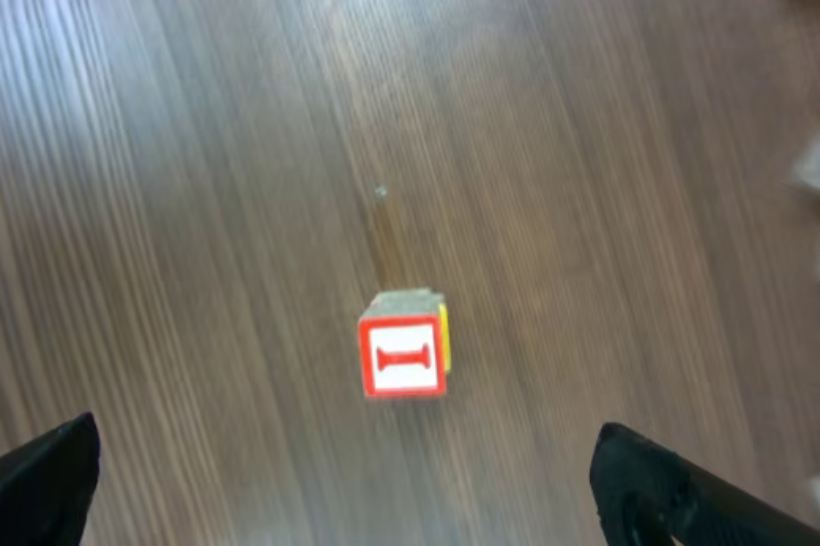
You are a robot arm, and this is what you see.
(1) Find the depth of the red-framed square seen at (383, 322). Tell me briefly.
Solution: The estimated depth of the red-framed square seen at (383, 322) from the camera is 18.3cm.
(2) will need to grip the red-framed square seen at (383, 322), how wide is it
Tell me briefly.
Solution: The true width of the red-framed square seen at (383, 322) is 2.9cm.
